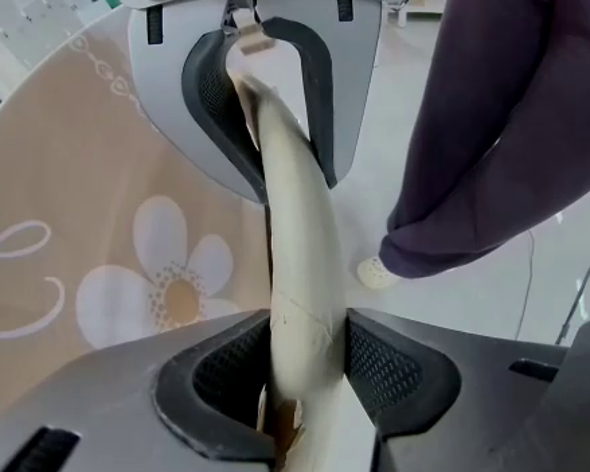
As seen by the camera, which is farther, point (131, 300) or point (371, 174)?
point (371, 174)

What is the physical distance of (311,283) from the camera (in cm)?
8.3

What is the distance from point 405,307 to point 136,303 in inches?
29.21

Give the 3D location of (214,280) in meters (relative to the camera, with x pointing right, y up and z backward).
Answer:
(-0.093, -0.053, -0.227)

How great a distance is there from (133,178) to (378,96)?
131.7 centimetres

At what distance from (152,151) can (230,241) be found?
0.149 meters

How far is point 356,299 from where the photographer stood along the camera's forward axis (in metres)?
0.707

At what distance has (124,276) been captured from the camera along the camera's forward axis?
4.94 inches

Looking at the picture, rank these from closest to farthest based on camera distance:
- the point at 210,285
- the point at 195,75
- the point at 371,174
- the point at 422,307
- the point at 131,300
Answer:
the point at 195,75 < the point at 131,300 < the point at 210,285 < the point at 422,307 < the point at 371,174

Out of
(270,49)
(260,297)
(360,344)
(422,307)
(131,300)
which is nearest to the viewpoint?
(360,344)

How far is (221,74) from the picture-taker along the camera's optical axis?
0.080 meters

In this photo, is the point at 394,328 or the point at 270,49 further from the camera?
the point at 270,49

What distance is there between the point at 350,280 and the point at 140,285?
69.0cm

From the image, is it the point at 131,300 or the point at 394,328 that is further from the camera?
the point at 131,300

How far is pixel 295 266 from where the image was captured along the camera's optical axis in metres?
0.084

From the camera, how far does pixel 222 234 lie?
25.7 cm

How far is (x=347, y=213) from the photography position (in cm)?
81.6

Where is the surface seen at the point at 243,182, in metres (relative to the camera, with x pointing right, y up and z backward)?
(-0.028, 0.029, -0.108)

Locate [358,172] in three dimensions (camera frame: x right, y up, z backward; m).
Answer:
(0.287, 0.283, -0.863)

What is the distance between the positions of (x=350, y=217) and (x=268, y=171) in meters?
0.747

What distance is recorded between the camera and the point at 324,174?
0.369 feet

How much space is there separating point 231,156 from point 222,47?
1.97 inches

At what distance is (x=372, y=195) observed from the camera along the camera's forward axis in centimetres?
81.2
